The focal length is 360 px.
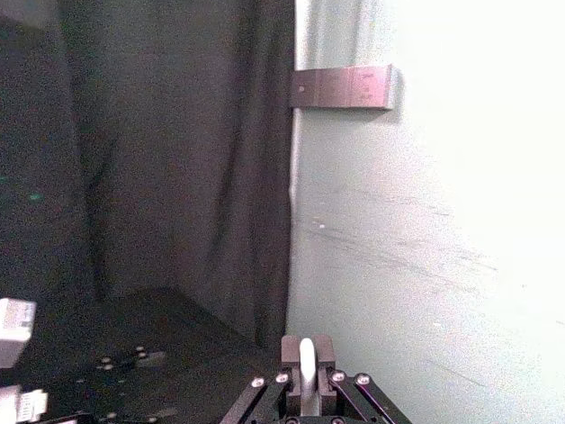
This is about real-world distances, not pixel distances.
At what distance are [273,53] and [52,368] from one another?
79.0cm

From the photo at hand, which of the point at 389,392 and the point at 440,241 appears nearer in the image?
the point at 440,241

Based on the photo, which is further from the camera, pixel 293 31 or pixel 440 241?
pixel 293 31

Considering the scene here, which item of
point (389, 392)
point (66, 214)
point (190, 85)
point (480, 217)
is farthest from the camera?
point (389, 392)

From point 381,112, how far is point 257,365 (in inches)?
22.39

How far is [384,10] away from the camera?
725mm

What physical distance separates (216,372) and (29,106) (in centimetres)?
57.8

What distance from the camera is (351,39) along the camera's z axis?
2.578ft

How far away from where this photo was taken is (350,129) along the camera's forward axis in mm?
822

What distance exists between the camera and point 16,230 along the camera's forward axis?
26.28 inches

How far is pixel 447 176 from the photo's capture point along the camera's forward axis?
2.266 feet

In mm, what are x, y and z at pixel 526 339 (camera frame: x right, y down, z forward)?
(441, 231, 633)

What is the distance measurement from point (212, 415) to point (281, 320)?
19.40 inches

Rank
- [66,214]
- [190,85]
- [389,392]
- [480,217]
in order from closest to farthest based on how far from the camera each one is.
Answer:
[480,217], [66,214], [190,85], [389,392]

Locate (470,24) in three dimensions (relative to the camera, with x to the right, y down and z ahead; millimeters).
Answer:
(335, -335, 628)

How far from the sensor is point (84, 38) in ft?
2.176

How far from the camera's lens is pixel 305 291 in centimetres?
98.1

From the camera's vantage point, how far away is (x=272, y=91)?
87.0 centimetres

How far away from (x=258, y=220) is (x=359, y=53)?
468mm

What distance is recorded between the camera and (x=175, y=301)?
84.1 cm

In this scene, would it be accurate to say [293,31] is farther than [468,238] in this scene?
Yes

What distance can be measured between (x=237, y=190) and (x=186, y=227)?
158mm

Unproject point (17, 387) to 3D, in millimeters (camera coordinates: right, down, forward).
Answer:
(-278, 184, 367)
